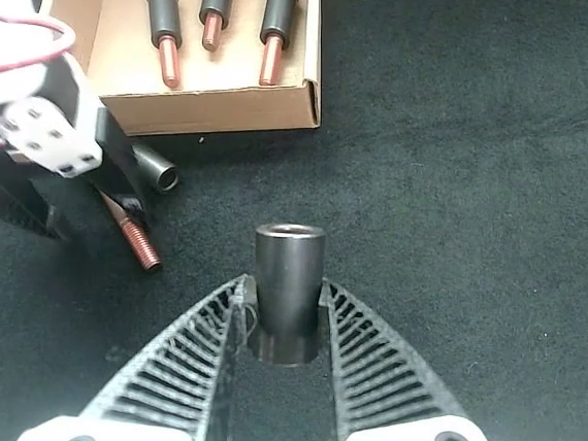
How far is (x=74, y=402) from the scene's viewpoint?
22.8cm

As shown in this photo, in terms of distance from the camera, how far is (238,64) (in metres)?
0.282

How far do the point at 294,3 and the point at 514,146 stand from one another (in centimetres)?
15.2

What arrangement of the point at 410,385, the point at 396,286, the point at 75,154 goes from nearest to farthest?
the point at 410,385 → the point at 75,154 → the point at 396,286

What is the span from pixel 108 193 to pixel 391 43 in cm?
18.3

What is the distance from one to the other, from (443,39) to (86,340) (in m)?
0.260

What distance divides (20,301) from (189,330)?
0.647ft

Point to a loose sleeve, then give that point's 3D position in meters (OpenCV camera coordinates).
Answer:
(156,169), at (-0.073, -0.027, 0.248)

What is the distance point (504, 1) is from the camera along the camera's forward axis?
0.927 ft

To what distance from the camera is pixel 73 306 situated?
0.817 feet

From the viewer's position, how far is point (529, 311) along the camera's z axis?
0.698 feet

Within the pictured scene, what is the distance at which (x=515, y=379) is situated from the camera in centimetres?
20.3

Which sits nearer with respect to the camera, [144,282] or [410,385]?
[410,385]

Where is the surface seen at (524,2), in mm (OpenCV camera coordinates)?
(137, -130, 280)

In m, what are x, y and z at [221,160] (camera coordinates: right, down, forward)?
(-0.042, -0.035, 0.270)

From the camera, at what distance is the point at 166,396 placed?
8.7 centimetres

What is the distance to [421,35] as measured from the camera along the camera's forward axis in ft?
0.923
